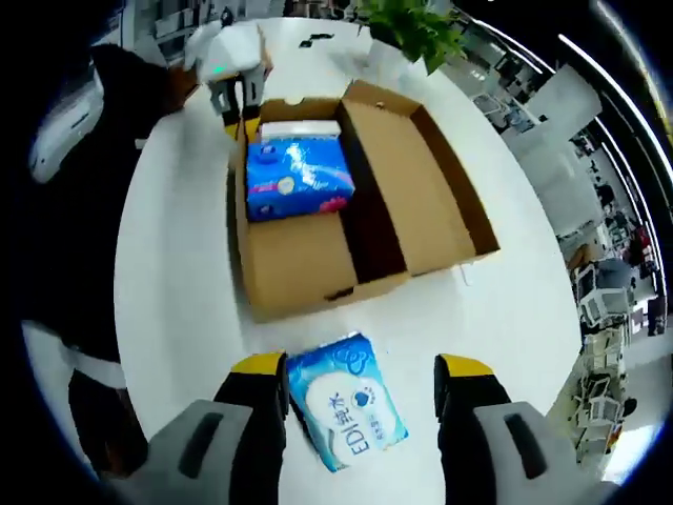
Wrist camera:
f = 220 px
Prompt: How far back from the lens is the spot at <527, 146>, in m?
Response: 2.275 m

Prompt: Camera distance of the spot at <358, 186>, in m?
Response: 0.274 m

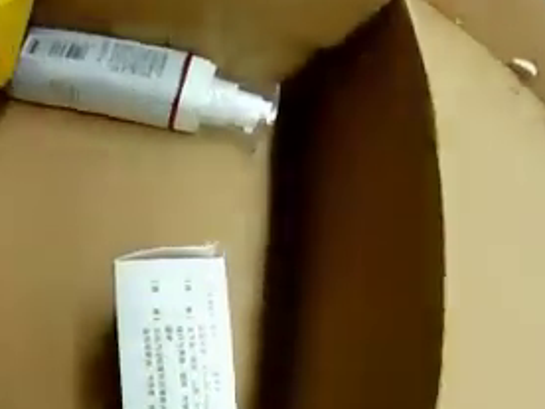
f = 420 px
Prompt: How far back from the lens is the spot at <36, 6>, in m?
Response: 0.138 m

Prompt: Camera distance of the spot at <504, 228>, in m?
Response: 0.117 m

